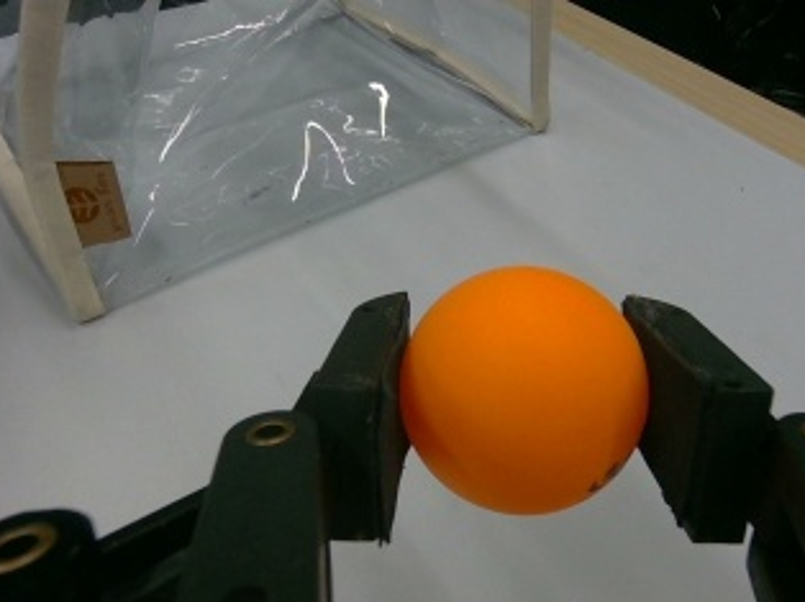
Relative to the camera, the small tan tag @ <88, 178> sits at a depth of 19.9 centimetres.
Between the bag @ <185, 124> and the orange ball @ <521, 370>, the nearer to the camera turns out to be the orange ball.
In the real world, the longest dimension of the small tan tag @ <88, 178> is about 2.9 centimetres.
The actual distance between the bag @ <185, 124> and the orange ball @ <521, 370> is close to 30.7 centimetres.
